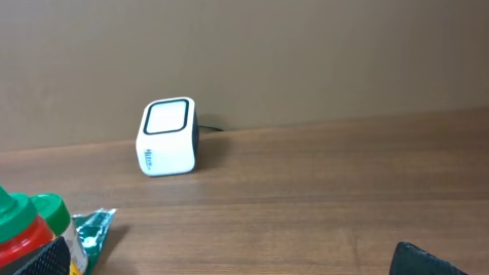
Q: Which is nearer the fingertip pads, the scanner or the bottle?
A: the bottle
